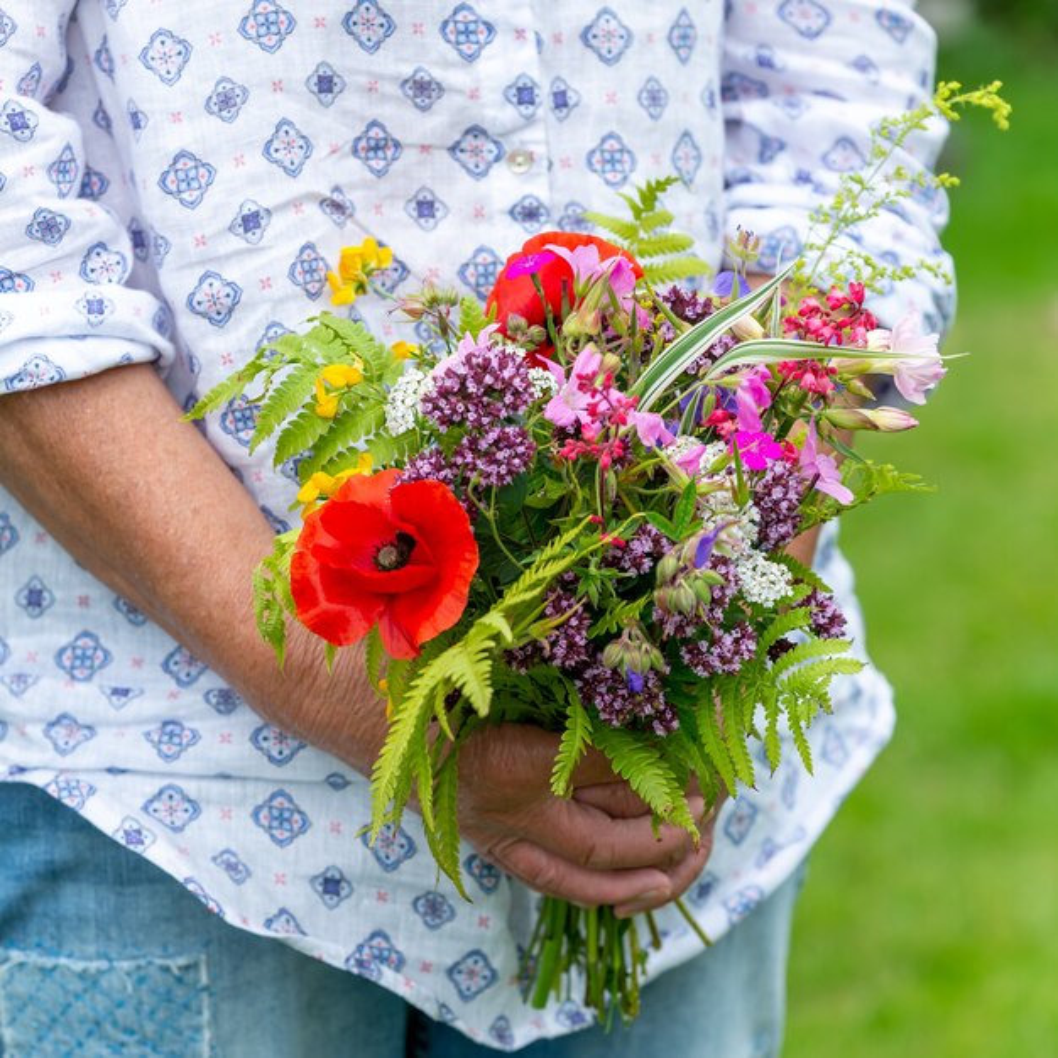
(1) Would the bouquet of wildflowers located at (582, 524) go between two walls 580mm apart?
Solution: yes
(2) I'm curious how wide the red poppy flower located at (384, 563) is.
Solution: Roughly 72mm.
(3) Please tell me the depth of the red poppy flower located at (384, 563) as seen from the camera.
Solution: About 991mm from the camera.
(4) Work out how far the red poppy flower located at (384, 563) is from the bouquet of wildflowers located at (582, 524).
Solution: About 77mm, straight-line.
